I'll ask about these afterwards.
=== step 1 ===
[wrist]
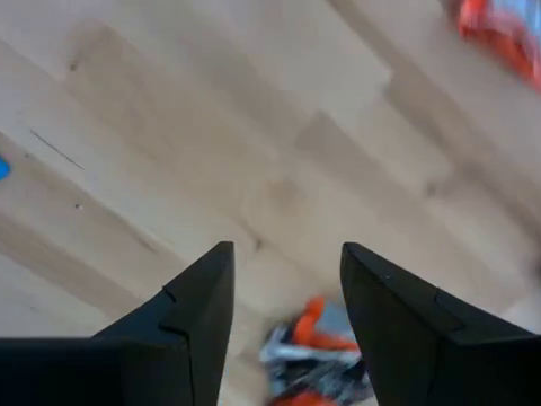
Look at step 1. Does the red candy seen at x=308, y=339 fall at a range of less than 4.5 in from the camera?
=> no
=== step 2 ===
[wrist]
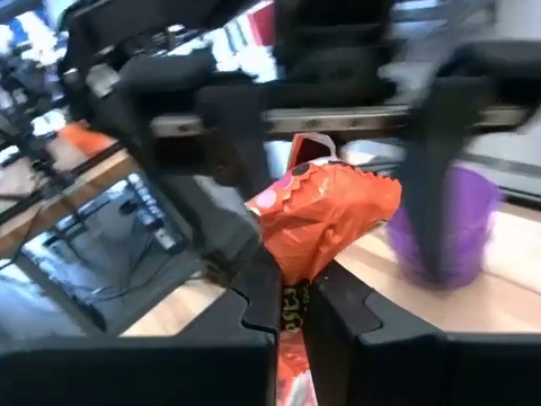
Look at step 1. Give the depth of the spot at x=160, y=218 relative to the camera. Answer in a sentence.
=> By my estimate, the spot at x=160, y=218 is 9.3 in from the camera.
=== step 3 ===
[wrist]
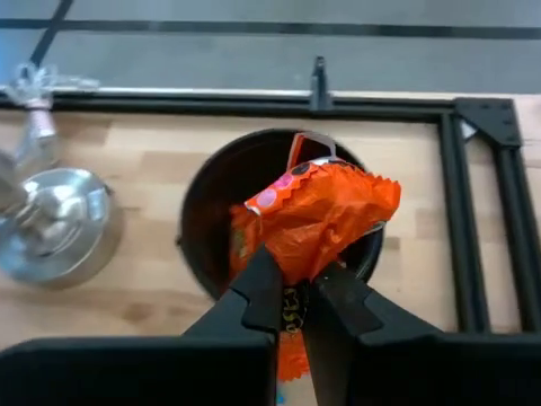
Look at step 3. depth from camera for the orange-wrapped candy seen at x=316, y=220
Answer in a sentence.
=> The picture puts the orange-wrapped candy seen at x=316, y=220 at a depth of 3.4 in.
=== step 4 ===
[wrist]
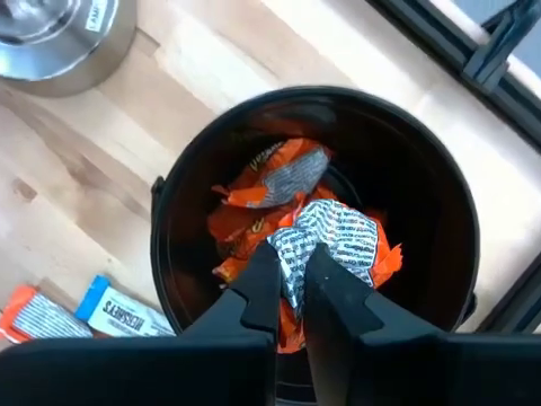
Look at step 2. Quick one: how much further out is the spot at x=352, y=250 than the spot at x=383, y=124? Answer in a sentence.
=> The front-to-back separation from the spot at x=383, y=124 back to the spot at x=352, y=250 is 17.3 in.
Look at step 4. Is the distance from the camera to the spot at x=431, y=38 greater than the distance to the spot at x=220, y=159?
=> yes
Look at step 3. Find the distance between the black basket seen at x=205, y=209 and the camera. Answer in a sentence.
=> The depth of the black basket seen at x=205, y=209 is 12.0 in.
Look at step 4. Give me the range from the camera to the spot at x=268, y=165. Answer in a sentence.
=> By my estimate, the spot at x=268, y=165 is 8.7 in from the camera.
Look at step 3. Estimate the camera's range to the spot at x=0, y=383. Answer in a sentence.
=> The camera sees the spot at x=0, y=383 at a depth of 1.4 in.
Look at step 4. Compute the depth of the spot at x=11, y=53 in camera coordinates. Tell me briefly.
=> The camera depth at the spot at x=11, y=53 is 9.1 in.
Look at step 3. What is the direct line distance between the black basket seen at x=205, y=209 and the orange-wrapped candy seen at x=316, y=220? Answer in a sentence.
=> The distance of the black basket seen at x=205, y=209 from the orange-wrapped candy seen at x=316, y=220 is about 9.0 in.
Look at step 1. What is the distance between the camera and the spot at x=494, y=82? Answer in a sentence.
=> In camera coordinates, the spot at x=494, y=82 has a depth of 8.8 in.
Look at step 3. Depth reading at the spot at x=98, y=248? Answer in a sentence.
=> Looking through the camera, the spot at x=98, y=248 is about 14.3 in away.
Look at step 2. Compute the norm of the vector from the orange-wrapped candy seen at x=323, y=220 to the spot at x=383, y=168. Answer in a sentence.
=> The distance from the orange-wrapped candy seen at x=323, y=220 to the spot at x=383, y=168 is 26.2 in.
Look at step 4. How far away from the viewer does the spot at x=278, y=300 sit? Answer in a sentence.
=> The spot at x=278, y=300 appears at a camera distance of 2.8 in.
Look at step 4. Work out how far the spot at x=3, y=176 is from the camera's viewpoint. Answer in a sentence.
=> Looking through the camera, the spot at x=3, y=176 is about 10.6 in away.
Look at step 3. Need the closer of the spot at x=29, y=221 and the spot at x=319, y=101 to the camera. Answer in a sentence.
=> Looking at the spot at x=29, y=221 and the spot at x=319, y=101, the camera sits closer to the spot at x=29, y=221.
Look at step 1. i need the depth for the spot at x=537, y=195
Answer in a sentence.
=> From the lens, the spot at x=537, y=195 is about 9.9 in away.
